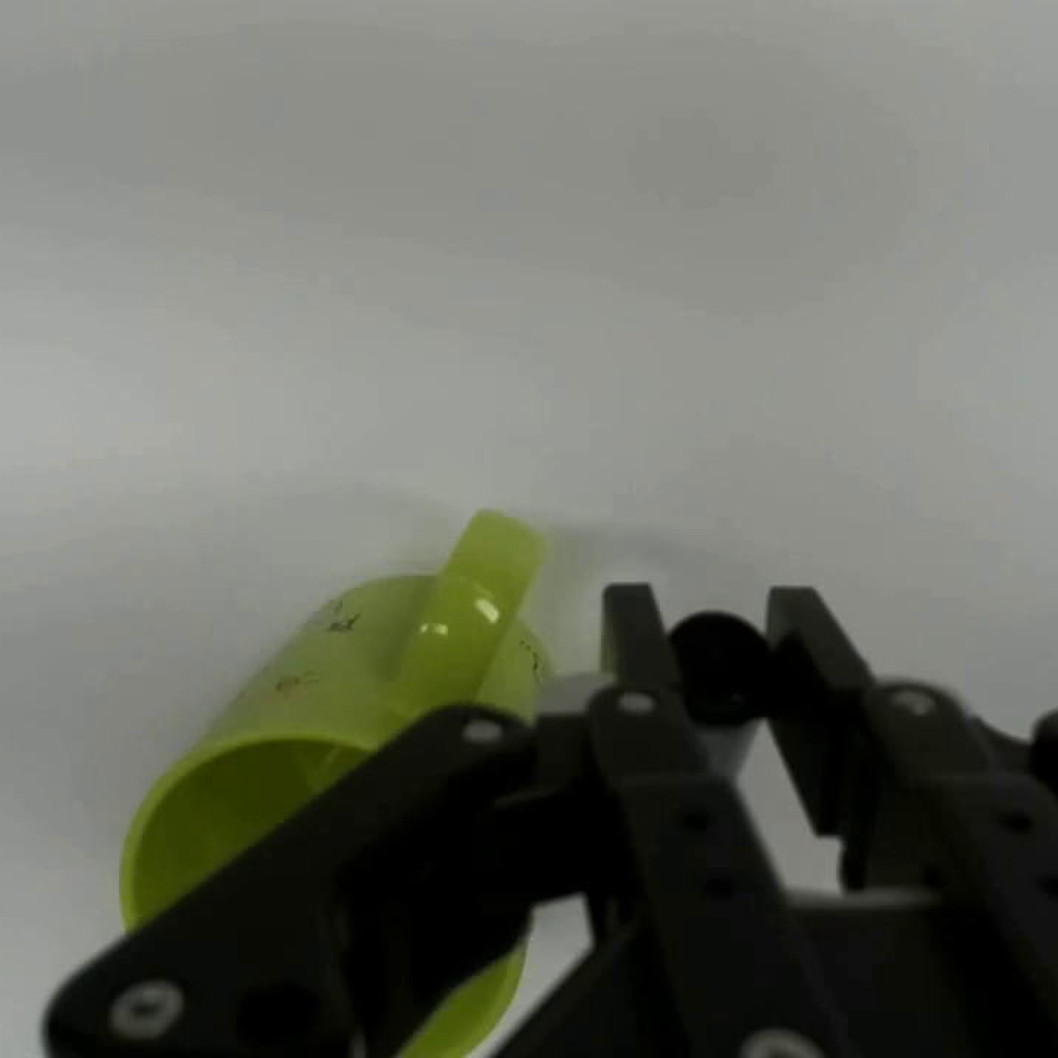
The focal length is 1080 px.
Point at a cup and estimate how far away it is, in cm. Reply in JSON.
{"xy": [372, 661], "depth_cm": 23.4}
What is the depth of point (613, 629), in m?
0.15
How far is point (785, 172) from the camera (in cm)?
25.4
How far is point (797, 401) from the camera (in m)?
0.27
